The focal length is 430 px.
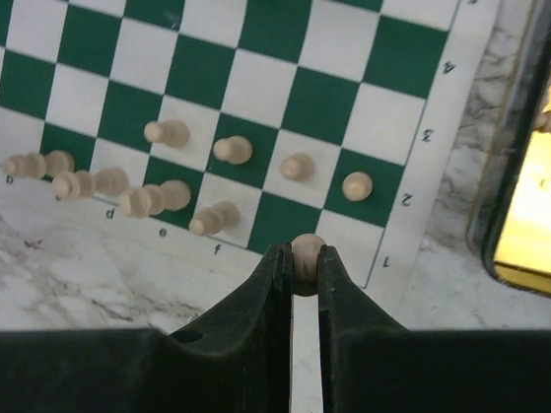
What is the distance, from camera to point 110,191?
0.267 m

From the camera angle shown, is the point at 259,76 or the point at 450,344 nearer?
the point at 450,344

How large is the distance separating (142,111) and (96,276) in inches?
4.39

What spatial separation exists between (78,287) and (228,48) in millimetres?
183

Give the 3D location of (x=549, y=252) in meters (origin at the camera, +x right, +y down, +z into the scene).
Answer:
(0.147, 0.025, 0.214)

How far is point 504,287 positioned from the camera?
226 millimetres

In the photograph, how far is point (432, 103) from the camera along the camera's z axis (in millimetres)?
222

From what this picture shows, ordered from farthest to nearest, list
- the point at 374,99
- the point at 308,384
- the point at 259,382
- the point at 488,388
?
the point at 308,384
the point at 374,99
the point at 259,382
the point at 488,388

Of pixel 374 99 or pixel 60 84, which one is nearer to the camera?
pixel 374 99

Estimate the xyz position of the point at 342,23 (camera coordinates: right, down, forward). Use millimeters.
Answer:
(37, -100, 227)

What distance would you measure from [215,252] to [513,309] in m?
0.176

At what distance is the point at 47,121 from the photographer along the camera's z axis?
0.284 m

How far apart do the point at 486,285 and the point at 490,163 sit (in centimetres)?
6.8

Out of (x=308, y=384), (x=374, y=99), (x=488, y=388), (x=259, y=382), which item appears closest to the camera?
(x=488, y=388)

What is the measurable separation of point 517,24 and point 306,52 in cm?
11.3

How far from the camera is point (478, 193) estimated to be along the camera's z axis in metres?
0.222

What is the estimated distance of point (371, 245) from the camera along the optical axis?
0.789 feet

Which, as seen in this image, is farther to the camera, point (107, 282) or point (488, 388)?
point (107, 282)

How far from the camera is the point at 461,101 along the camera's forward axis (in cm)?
21.8

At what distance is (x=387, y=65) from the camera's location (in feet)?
0.740

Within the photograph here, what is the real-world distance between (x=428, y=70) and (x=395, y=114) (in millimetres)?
29

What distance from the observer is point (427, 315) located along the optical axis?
23.9 cm

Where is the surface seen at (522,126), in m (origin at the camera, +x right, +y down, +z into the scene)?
(0.105, -0.034, 0.170)
